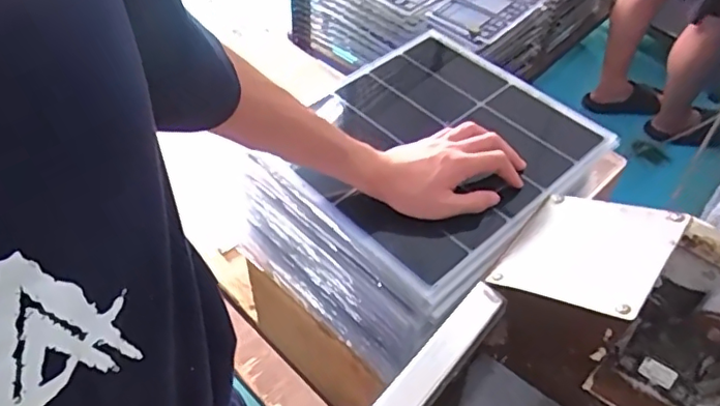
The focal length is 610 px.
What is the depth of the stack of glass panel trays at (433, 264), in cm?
73.8
